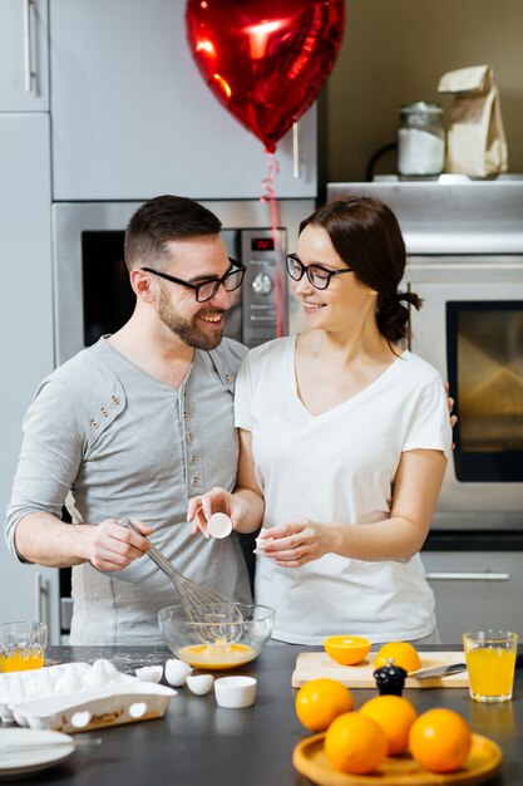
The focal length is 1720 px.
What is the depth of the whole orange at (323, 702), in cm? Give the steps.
Endpoints: (294, 705), (353, 705)
Physical span ≈ 8.5 cm
Apparent span = 353 - 294 = 59 px
Distance = focal length × physical span / apparent span = 1720 × 8.5 / 59 = 247.8 cm
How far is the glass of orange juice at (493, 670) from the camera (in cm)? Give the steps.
Endpoints: (490, 630), (490, 703)
Physical span ≈ 11.3 cm
Apparent span = 703 - 630 = 73 px
Distance = focal length × physical span / apparent span = 1720 × 11.3 / 73 = 266.2 cm
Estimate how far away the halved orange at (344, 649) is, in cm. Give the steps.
Endpoints: (323, 646), (370, 650)
Physical span ≈ 7.8 cm
Apparent span = √((370 - 323)² + (650 - 646)²) = 47 px
Distance = focal length × physical span / apparent span = 1720 × 7.8 / 47 = 285.4 cm
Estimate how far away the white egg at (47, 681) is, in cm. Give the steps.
Endpoints: (47, 667), (46, 696)
Physical span ≈ 4.4 cm
Apparent span = √((47 - 46)² + (696 - 667)²) = 29 px
Distance = focal length × physical span / apparent span = 1720 × 4.4 / 29 = 261.0 cm
